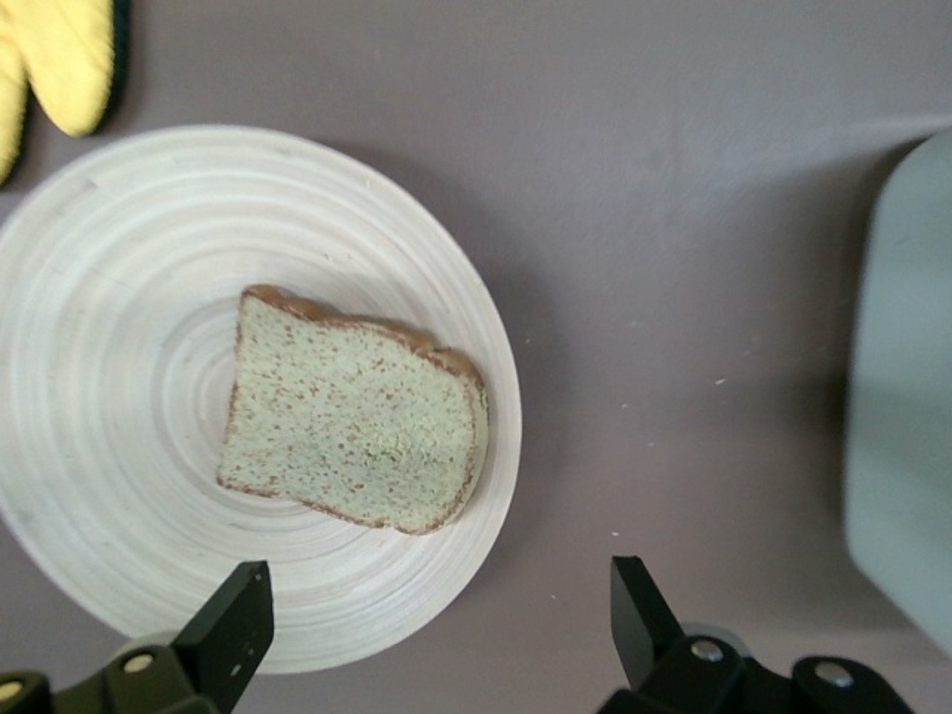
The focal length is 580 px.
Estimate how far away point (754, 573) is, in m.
0.34
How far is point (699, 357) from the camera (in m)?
0.32
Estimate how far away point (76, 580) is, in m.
0.33
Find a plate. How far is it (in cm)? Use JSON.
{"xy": [119, 298], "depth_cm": 31.4}
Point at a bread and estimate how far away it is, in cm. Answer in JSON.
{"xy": [354, 424], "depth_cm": 30.8}
